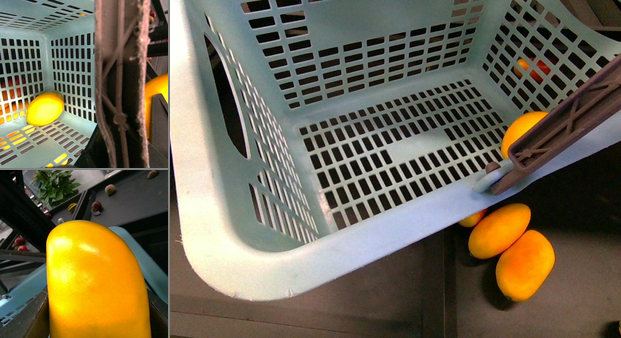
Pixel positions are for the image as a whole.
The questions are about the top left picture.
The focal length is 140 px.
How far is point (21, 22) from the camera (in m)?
0.227
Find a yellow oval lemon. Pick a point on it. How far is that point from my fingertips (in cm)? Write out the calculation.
Where the fingertips would meet: at (112, 111), depth ≈ 10.2 cm
Yellow oval lemon: at (44, 109), depth ≈ 29.6 cm
Ahead = object depth - fingertip depth = 29.6 - 10.2 = 19.4 cm
Right of the fingertips ≈ -12.6 cm
Down from the fingertips ≈ 3.1 cm
Total distance = √(ahead² + right² + down²) = √(19.4² + (-12.6)² + 3.1²) = 23.3 cm
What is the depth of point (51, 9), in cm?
18.3
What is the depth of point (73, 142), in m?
0.267
